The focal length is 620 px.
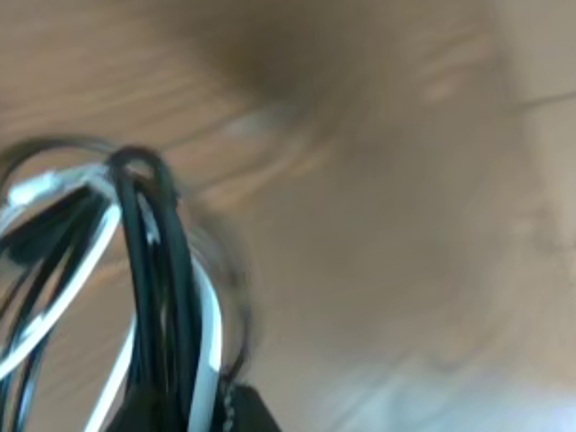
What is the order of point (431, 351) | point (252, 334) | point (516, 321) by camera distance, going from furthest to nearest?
point (516, 321), point (431, 351), point (252, 334)

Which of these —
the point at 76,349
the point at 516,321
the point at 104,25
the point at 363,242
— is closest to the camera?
the point at 76,349

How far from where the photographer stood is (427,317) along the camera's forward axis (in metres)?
0.532

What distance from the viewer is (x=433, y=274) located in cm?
55.1

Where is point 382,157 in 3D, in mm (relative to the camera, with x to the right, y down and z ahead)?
(75, -48, 519)

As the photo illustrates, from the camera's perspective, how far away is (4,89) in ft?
0.861

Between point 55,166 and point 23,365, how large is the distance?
9.2cm

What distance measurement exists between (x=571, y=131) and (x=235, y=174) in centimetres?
56.9

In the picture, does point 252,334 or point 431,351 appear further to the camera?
point 431,351

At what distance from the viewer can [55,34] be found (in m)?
0.289

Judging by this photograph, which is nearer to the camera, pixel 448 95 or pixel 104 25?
pixel 104 25

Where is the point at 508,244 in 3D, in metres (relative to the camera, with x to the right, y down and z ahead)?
(0.231, 0.030, 0.696)

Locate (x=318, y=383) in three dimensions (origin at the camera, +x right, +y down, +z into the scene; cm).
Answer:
(1.8, 10.9, 40.6)

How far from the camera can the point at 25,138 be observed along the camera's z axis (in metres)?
0.267

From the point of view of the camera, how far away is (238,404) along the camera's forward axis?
0.281 feet

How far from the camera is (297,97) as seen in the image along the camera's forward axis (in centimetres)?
44.0

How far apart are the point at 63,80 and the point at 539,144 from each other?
0.683 m

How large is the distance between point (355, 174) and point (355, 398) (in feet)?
0.541

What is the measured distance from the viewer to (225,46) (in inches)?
15.28

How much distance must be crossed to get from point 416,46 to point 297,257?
29.6 centimetres

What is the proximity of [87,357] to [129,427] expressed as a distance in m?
0.216

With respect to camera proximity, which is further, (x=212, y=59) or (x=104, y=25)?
(x=212, y=59)

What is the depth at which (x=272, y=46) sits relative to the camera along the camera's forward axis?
42.8 cm
